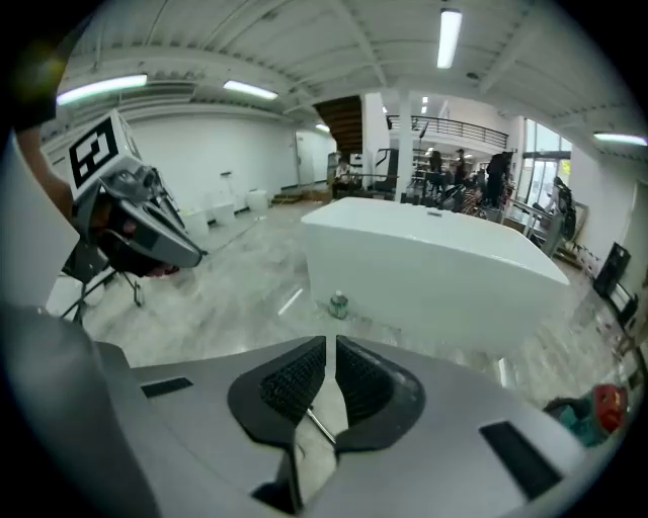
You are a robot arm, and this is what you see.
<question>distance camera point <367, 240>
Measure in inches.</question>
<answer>Point <367, 240> lies at roughly 26.5 inches from the camera.</answer>
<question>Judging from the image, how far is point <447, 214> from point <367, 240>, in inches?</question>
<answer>The vector from point <447, 214> to point <367, 240> has a length of 29.3 inches.</answer>
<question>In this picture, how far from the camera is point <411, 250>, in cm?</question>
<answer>The range from the camera to point <411, 250> is 59.4 centimetres.</answer>
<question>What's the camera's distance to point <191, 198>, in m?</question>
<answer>Looking through the camera, point <191, 198> is about 2.545 metres away.</answer>
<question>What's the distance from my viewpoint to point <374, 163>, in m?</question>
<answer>From the lens, point <374, 163> is about 3.538 metres away.</answer>
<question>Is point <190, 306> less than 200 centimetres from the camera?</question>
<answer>yes</answer>
